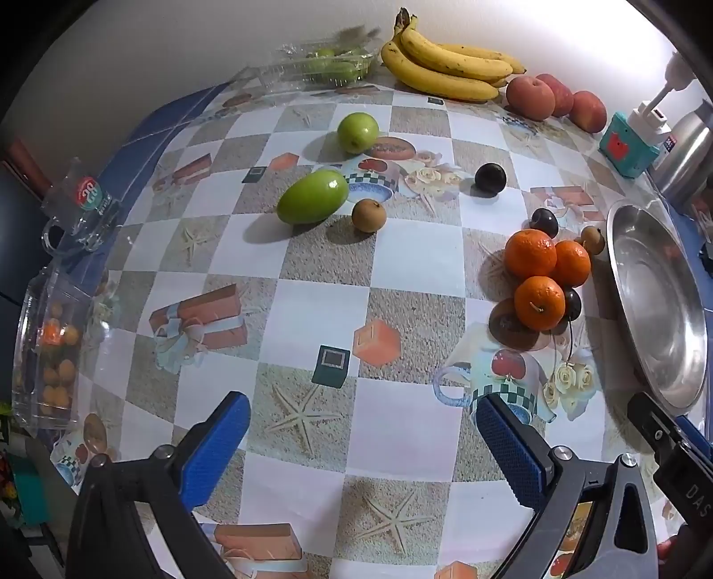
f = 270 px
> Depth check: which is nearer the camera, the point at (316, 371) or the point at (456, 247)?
point at (316, 371)
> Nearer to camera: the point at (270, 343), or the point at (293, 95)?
point at (270, 343)
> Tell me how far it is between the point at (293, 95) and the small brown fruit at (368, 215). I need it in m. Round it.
0.28
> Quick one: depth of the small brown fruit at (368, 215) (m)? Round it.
0.18
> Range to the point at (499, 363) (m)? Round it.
0.16
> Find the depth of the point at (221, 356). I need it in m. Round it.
0.17
